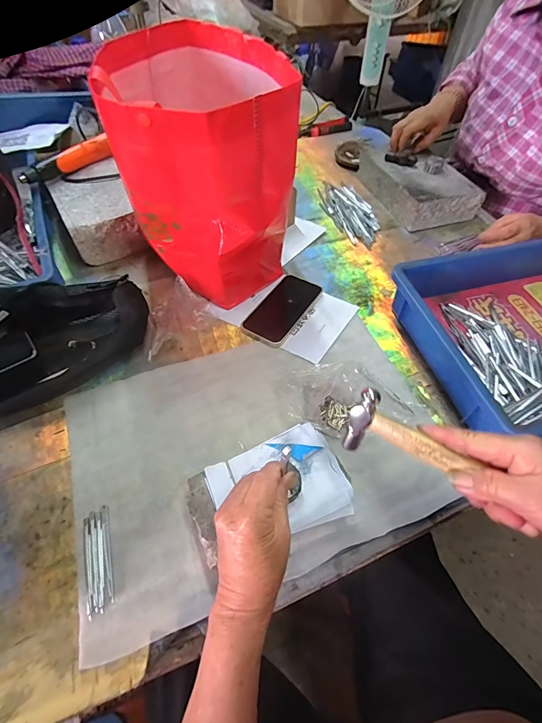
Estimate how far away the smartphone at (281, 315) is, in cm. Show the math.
Opposite edges: (309, 282), (256, 340)
Real span across the line of sight ≈ 12.8 cm
Span in the image = √((309 - 256)² + (340 - 282)²) = 79 px
Focal length ≈ 360 px
Distance = focal length × real span / span in the image = 360 × 12.8 / 79 = 58.3 cm
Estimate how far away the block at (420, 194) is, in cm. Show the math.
Opposite edges: (366, 146), (460, 222)
Real span across the line of sight ≈ 26.3 cm
Span in the image = √((460 - 366)² + (222 - 146)²) = 121 px
Distance = focal length × real span / span in the image = 360 × 26.3 / 121 = 78.2 cm
